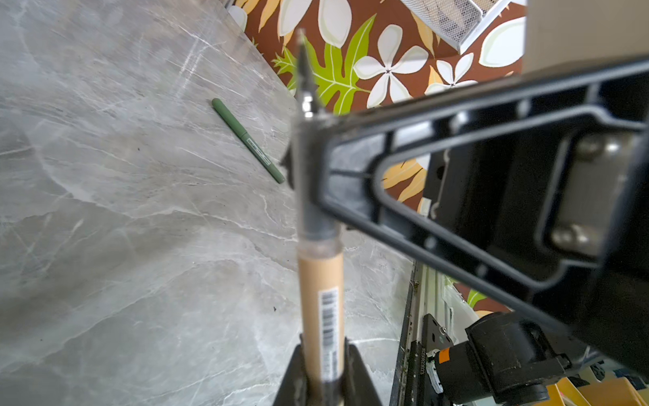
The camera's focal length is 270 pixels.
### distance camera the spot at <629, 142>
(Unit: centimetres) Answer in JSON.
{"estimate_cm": 6.1}

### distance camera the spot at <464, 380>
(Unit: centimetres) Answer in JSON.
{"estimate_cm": 33.6}

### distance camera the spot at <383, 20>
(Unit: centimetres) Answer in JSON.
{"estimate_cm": 54.3}

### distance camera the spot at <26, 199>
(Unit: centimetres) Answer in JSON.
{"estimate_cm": 17.6}

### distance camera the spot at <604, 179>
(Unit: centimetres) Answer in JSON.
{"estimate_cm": 6.5}

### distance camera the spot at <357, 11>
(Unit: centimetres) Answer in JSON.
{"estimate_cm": 55.6}

